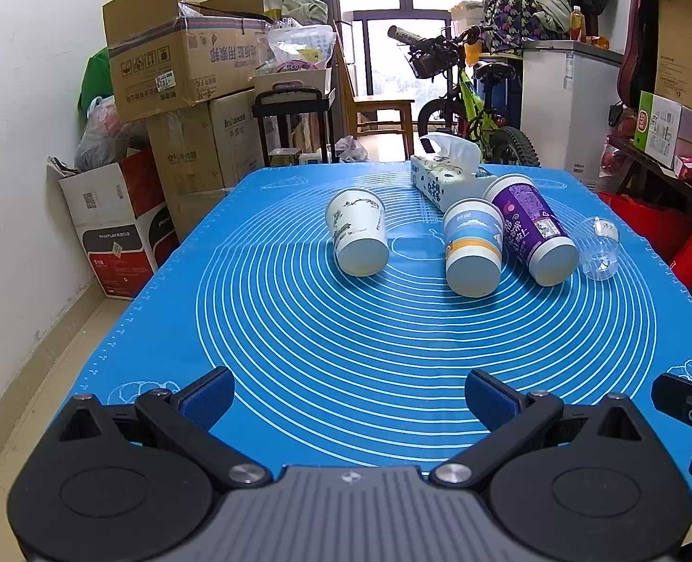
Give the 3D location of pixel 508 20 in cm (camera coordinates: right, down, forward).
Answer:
(90.7, -148.3, 142.5)

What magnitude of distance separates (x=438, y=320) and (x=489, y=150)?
0.893m

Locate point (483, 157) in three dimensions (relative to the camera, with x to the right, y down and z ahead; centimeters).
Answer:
(44.3, -40.1, 102.8)

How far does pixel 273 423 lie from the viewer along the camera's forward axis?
22.4 cm

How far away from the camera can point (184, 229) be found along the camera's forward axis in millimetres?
994

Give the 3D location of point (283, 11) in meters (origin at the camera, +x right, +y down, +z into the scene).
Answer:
(-0.327, -1.387, 1.396)

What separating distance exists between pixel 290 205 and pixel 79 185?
875 millimetres

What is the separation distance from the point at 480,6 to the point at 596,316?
8.428 ft

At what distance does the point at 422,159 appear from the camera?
507mm

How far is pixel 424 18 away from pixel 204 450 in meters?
3.264

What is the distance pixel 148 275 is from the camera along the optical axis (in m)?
1.023

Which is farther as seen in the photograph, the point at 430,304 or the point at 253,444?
the point at 430,304

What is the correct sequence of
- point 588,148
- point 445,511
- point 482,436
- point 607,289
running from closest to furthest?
1. point 445,511
2. point 482,436
3. point 607,289
4. point 588,148

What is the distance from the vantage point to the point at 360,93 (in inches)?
110.57

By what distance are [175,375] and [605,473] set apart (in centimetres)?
29.3

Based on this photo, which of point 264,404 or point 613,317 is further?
point 613,317

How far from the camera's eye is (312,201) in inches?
20.88

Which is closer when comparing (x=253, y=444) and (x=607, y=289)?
(x=253, y=444)

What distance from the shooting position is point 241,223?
49.1 cm

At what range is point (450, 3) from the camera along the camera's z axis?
219.4 centimetres

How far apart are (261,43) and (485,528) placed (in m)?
1.058

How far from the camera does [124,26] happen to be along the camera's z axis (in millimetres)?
557

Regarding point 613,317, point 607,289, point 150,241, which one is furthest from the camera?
point 150,241
